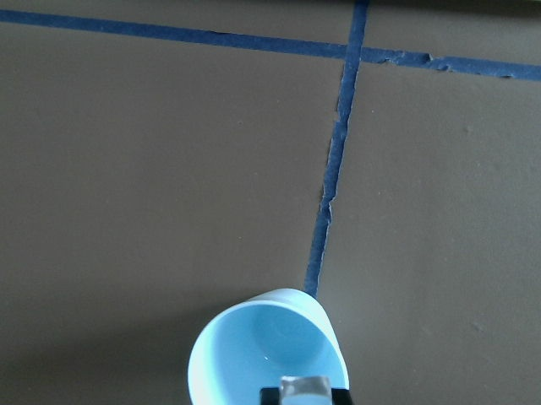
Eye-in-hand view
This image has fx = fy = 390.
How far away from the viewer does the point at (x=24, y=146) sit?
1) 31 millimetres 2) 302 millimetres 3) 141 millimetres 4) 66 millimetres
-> 2
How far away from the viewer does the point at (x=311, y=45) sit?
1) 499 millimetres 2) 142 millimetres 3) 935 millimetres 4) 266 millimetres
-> 4
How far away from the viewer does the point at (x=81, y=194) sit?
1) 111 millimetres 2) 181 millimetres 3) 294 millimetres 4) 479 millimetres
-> 3
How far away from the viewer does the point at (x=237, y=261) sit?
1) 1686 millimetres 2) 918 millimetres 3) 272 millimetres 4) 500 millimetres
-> 3
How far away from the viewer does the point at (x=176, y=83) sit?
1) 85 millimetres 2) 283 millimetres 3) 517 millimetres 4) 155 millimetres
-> 2
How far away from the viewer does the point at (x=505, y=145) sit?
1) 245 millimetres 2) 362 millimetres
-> 1
